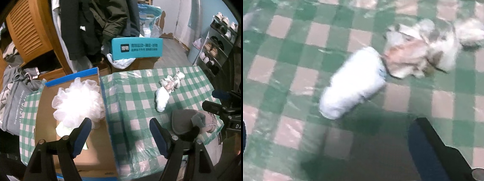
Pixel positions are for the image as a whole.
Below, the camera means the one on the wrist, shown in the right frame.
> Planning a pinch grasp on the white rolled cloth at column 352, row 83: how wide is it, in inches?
about 1.9 inches
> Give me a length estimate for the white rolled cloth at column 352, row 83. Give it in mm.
about 93 millimetres
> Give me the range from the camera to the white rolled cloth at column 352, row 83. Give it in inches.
about 11.5 inches
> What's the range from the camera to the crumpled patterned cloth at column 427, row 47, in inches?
about 11.9 inches
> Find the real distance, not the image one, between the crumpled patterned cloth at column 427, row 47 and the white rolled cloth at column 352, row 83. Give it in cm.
about 10.2 centimetres
